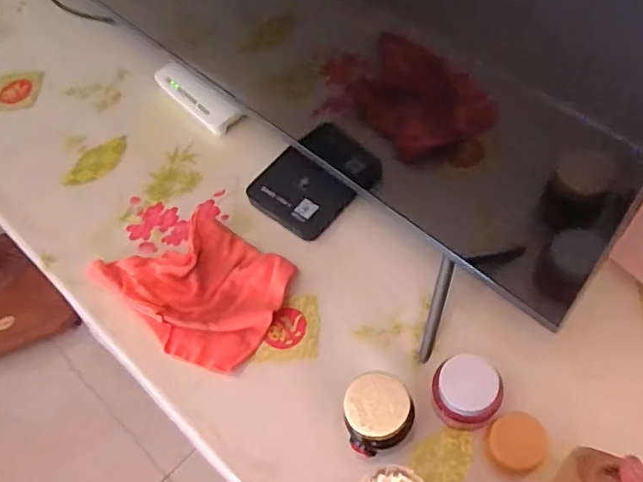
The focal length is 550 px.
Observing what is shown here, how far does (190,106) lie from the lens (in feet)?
2.489

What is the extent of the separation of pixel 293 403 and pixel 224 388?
0.073 meters

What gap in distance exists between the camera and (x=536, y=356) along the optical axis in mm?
557

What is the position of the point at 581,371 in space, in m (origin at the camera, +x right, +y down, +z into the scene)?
(0.272, 0.136, 0.545)

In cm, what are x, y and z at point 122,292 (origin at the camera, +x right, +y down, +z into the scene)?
(-22.0, 5.8, 63.4)

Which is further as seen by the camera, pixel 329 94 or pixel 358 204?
pixel 329 94

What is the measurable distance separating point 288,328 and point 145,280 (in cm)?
17.3

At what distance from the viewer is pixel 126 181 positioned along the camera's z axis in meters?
0.765

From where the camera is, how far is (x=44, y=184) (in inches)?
30.00

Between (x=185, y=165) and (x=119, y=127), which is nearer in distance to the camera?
(x=185, y=165)

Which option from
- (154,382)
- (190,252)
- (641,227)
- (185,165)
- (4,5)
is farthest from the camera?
(4,5)

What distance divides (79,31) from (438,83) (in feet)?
2.298

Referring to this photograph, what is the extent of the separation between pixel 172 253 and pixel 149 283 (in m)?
0.046

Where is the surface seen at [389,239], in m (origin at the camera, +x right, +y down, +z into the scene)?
(0.079, -0.002, 0.631)

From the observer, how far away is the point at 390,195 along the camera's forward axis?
2.189 ft

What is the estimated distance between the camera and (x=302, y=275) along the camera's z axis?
63.0 centimetres

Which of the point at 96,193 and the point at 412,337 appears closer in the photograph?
the point at 412,337

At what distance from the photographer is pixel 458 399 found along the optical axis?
19.06 inches

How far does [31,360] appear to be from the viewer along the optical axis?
160.0 cm

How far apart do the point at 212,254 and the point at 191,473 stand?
35.54 inches

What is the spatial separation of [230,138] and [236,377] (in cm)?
33.8

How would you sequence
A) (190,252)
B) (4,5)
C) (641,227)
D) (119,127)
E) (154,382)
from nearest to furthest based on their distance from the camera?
(641,227) < (154,382) < (190,252) < (119,127) < (4,5)

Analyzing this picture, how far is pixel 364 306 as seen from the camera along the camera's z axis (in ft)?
1.971
